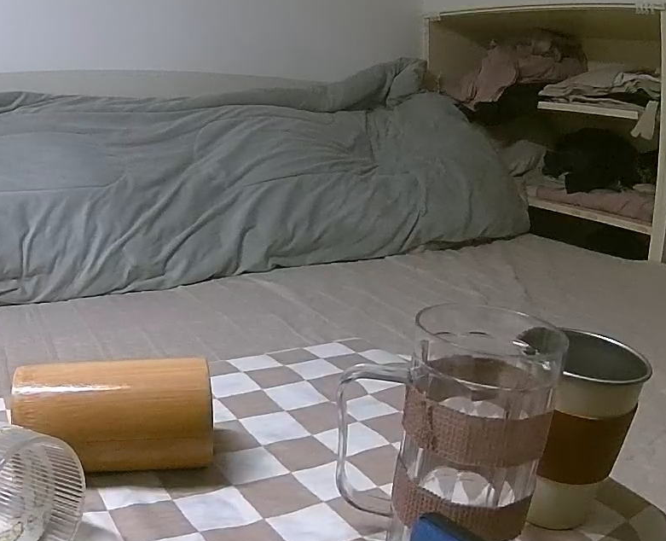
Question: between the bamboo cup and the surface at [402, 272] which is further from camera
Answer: the surface at [402, 272]

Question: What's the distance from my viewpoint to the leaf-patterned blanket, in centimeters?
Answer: leaf-patterned blanket not visible

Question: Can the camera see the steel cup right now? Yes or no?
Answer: yes

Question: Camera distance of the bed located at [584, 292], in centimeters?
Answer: approx. 117.4 cm

